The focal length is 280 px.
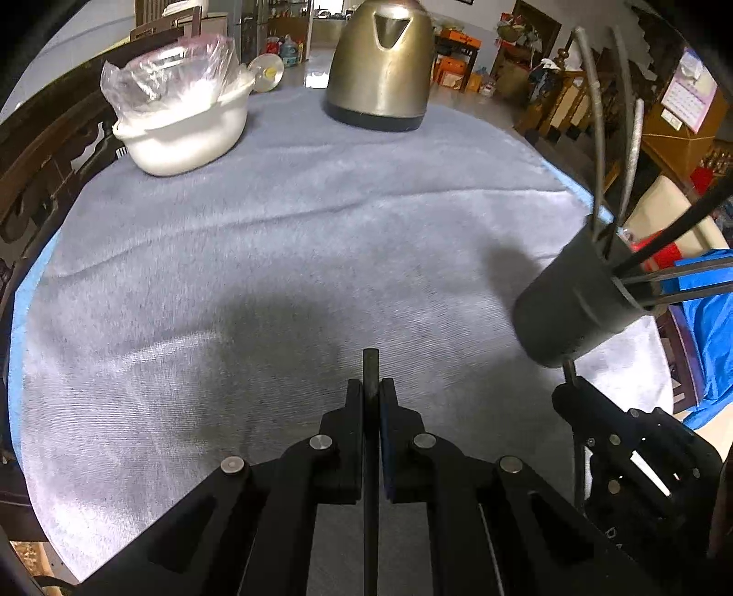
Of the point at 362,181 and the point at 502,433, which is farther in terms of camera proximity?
the point at 362,181

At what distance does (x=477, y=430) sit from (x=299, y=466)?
13.2cm

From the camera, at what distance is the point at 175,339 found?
159mm

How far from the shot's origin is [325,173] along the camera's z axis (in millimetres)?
262

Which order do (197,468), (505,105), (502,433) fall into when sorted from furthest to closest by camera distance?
1. (505,105)
2. (502,433)
3. (197,468)

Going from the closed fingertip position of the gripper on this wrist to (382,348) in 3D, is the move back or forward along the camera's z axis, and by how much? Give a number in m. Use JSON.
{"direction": "forward", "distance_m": 0.049}

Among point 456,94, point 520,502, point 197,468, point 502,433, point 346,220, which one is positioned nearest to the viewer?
point 520,502

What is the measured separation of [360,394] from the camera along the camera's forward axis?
0.115 metres

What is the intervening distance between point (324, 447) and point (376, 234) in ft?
0.608

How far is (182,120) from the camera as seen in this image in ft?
0.578

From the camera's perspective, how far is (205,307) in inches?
6.83

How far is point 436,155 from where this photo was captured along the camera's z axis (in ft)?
1.049

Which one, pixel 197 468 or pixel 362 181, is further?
pixel 362 181

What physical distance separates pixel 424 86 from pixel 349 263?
0.311 m

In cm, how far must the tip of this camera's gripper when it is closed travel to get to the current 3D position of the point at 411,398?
4.9

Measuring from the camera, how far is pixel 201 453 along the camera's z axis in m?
0.129

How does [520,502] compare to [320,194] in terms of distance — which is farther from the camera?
[320,194]

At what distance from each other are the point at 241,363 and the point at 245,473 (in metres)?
0.103

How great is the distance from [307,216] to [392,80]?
9.34 inches

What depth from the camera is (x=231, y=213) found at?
219 millimetres

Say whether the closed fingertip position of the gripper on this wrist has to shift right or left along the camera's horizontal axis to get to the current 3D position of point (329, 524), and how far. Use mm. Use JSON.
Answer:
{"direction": "left", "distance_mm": 20}

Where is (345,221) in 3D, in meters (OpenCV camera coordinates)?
(-0.017, -0.079, 0.230)

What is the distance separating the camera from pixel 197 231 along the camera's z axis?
0.670ft

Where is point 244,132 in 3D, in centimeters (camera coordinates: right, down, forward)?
(-16.3, -24.7, 29.7)

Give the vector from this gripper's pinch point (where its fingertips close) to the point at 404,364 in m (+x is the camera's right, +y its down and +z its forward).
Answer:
(0.025, -0.003, 0.046)

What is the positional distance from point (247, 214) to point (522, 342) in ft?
0.828

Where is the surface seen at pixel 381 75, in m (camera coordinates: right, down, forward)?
(0.021, -0.305, 0.262)
